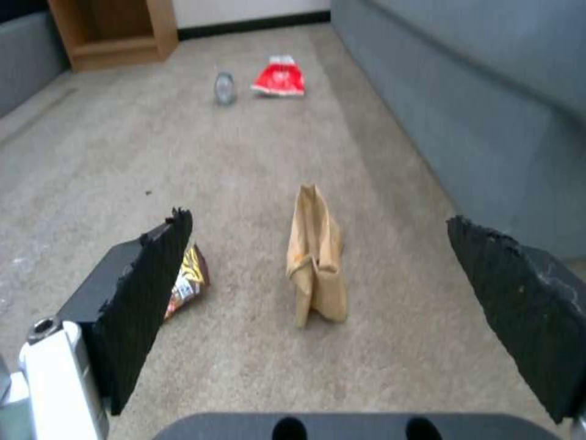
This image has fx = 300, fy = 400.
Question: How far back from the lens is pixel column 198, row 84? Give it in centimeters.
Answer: 107.9 centimeters

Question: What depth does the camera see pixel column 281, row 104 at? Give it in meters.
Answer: 0.894 meters

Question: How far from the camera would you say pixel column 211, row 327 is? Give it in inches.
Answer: 15.4 inches

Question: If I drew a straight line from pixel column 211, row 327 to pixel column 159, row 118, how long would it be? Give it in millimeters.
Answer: 677 millimeters

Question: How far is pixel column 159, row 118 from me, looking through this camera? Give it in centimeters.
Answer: 89.3 centimeters

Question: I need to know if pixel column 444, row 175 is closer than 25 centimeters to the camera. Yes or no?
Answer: No

